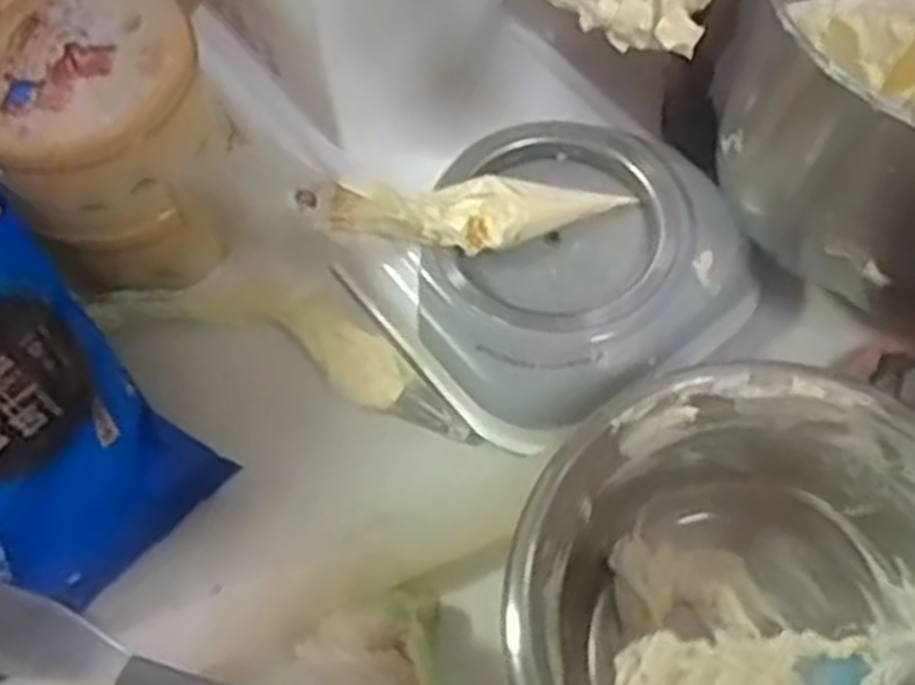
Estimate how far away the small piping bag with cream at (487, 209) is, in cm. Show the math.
Edges: (308, 217), (637, 200)
Actual size: about 18.5 cm
Size in pixels = sqrt((637 - 308)^2 + (217 - 200)^2) = 329 px
Focal length: about 1070 px
Depth = focal length * actual size / size in pixels = 1070 * 18.5 / 329 = 60.2 cm
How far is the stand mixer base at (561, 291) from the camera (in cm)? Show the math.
Edges: (438, 395), (701, 171)
Actual size: about 20.1 cm
Size in pixels = sqrt((701 - 438)^2 + (395 - 171)^2) = 345 px
Depth = focal length * actual size / size in pixels = 1070 * 20.1 / 345 = 62.3 cm
